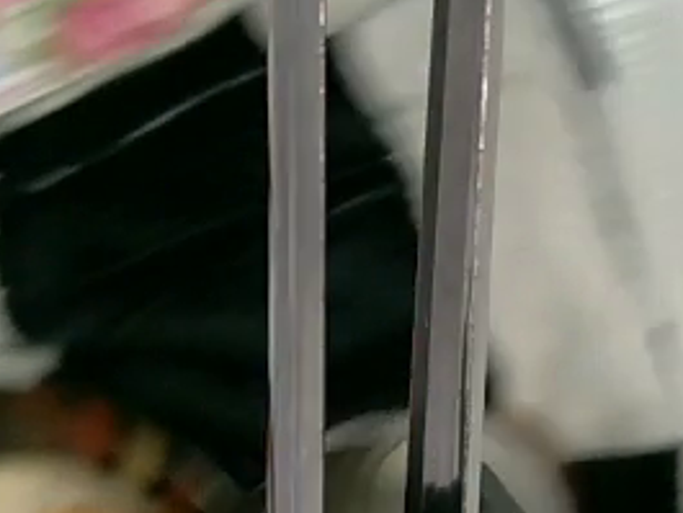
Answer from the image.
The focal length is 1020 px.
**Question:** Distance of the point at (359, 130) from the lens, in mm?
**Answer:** approx. 309 millimeters

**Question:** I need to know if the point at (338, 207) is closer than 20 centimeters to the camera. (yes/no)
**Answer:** no

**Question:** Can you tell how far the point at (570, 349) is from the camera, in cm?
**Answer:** approx. 29.3 centimeters

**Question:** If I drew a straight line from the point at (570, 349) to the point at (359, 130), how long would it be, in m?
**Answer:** approx. 0.090 meters

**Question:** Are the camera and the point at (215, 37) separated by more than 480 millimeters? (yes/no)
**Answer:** no

